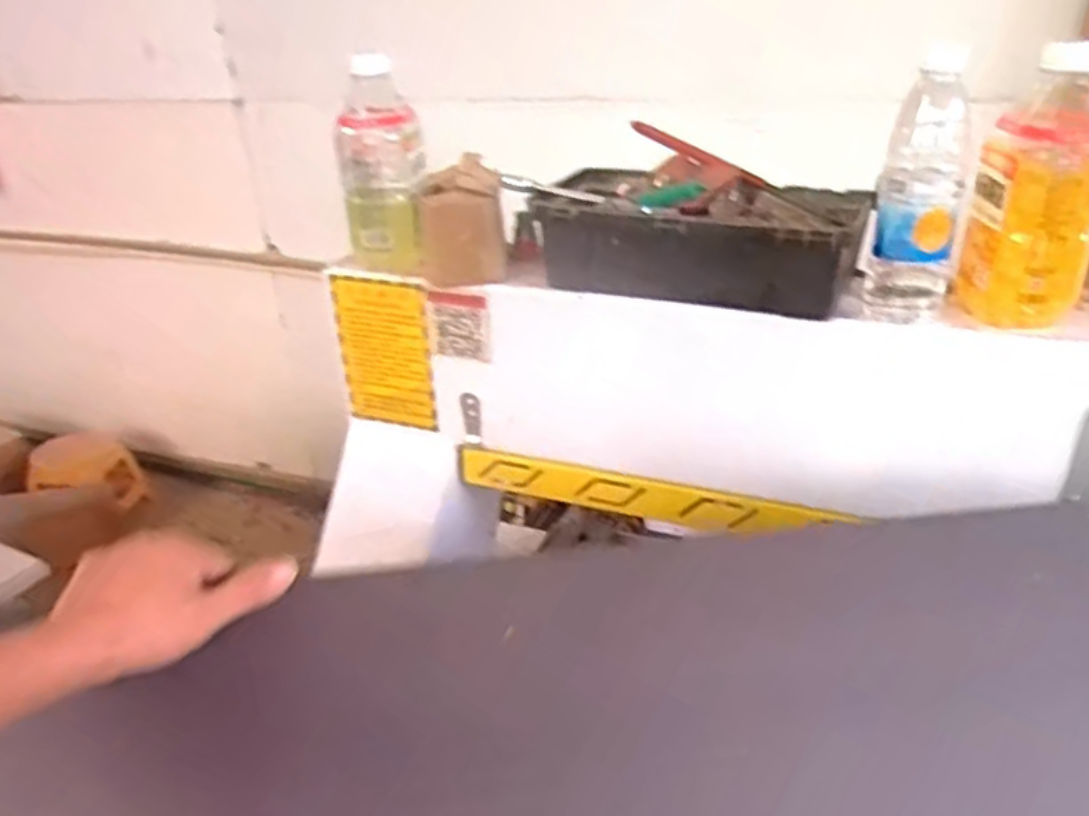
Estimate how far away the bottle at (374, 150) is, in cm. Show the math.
Edges: (369, 52), (392, 274)
Actual span ≈ 23.3 cm
Apparent span = √((392 − 369)² + (274 − 52)²) = 223 px
Focal length ≈ 860 px
Depth = focal length × actual span / apparent span = 860 × 23.3 / 223 = 89.9 cm
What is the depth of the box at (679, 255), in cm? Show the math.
Edges: (529, 212), (862, 244)
Actual span ≈ 32.9 cm
Apparent span = √((862 − 529)² + (244 − 212)²) = 335 px
Depth = focal length × actual span / apparent span = 860 × 32.9 / 335 = 84.5 cm
